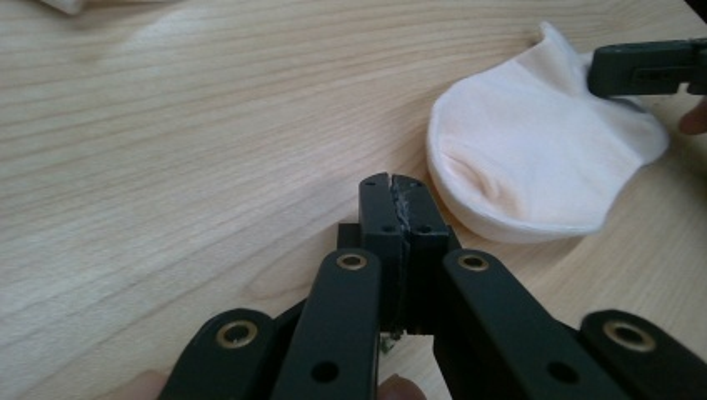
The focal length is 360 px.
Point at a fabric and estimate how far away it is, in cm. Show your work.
Position in the image: (539, 147)
Edge pixels: (460, 82), (606, 214)
Apparent span = sqrt((606 - 460)^2 + (214 - 82)^2) = 197 px
True span: about 8.2 cm
Distance from the camera = focal length * true span / apparent span = 360 * 8.2 / 197 = 15.0 cm
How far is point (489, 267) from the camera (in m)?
0.068
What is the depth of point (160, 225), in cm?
8.9
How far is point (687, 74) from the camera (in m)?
0.180
